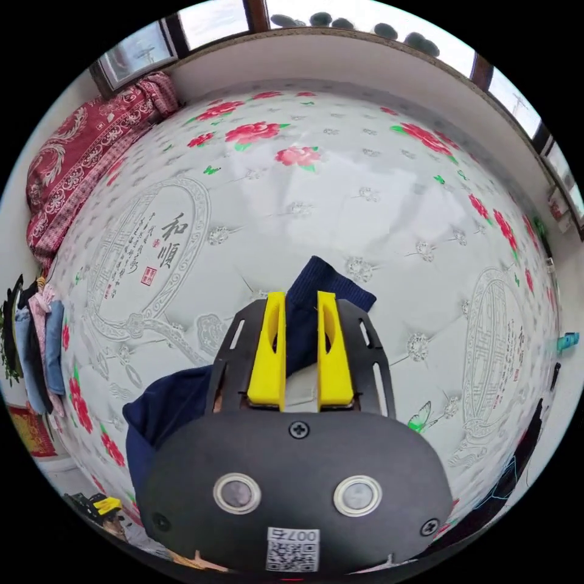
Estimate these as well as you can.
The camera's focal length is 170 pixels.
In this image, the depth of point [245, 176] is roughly 19.2 cm.
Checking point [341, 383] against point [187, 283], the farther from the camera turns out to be point [187, 283].
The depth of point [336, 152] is 19.4 cm.
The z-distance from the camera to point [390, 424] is 4.2 cm.
